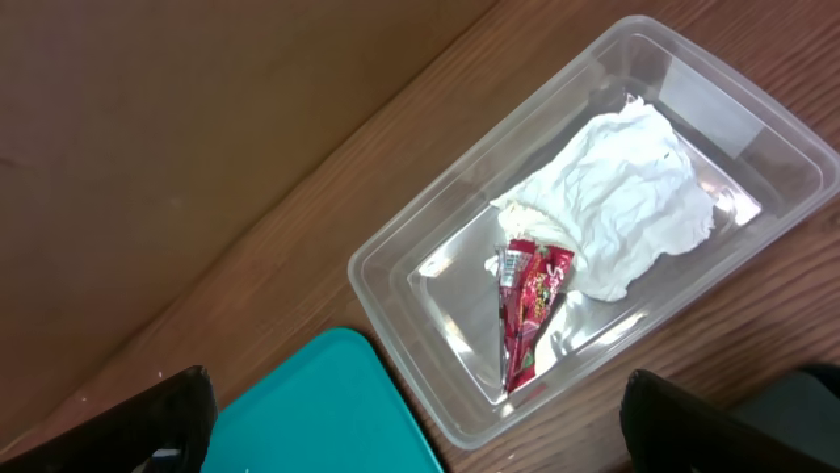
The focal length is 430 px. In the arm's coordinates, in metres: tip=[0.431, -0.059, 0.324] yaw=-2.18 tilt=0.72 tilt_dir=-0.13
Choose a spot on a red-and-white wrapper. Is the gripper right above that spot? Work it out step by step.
Red-and-white wrapper: at (528, 309)
Where the gripper would land: (552, 338)
Error right in the image ≈ -0.013 m
Error up in the image ≈ 0.026 m
Image right, in the arm's axes = (cos(yaw), sin(yaw)) = (cos(-2.18), sin(-2.18)) = (-0.572, -0.820)
Image up, in the arm's axes = (-sin(yaw), cos(yaw)) = (0.820, -0.572)
Move = error right · image right + error up · image up = -0.013 · (-0.572, -0.820) + 0.026 · (0.820, -0.572) = (0.029, -0.004) m
Target = tip + move = (0.431, -0.059) + (0.029, -0.004) = (0.460, -0.063) m
Distance to move = √(0.029² + (-0.004)²) = 0.029 m
Lined up (within 0.02 m)? 0.029 ≥ 0.02, so no
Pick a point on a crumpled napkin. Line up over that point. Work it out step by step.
Crumpled napkin: at (617, 209)
Where the gripper would land: (552, 338)
Error right in the image ≈ 0.064 m
Error up in the image ≈ 0.111 m
Image right, in the arm's axes = (cos(yaw), sin(yaw)) = (cos(-2.18), sin(-2.18)) = (-0.572, -0.820)
Image up, in the arm's axes = (-sin(yaw), cos(yaw)) = (0.820, -0.572)
Move = error right · image right + error up · image up = 0.064 · (-0.572, -0.820) + 0.111 · (0.820, -0.572) = (0.054, -0.116) m
Target = tip + move = (0.431, -0.059) + (0.054, -0.116) = (0.485, -0.175) m
Distance to move = √(0.054² + (-0.116)²) = 0.128 m
Lined up to begin with (within 0.02 m)? 0.128 ≥ 0.02, so no
